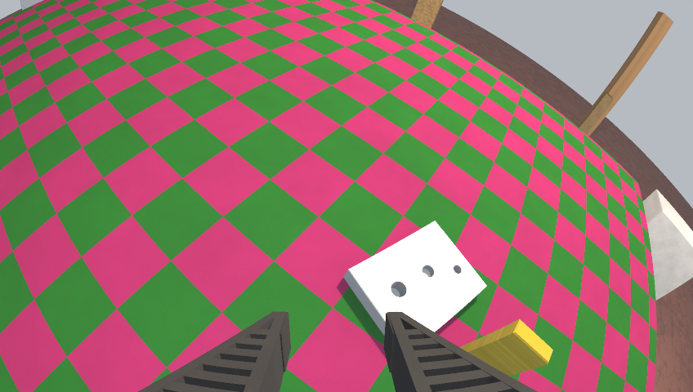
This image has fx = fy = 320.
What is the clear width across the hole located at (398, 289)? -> approximately 1.1cm
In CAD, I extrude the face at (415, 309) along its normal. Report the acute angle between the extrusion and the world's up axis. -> approximately 0 degrees
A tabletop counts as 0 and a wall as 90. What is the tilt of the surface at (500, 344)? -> approximately 89 degrees
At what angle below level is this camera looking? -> approximately 50 degrees
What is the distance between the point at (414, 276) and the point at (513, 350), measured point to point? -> approximately 8.0cm
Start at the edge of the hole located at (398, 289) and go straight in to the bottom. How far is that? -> approximately 1.1cm
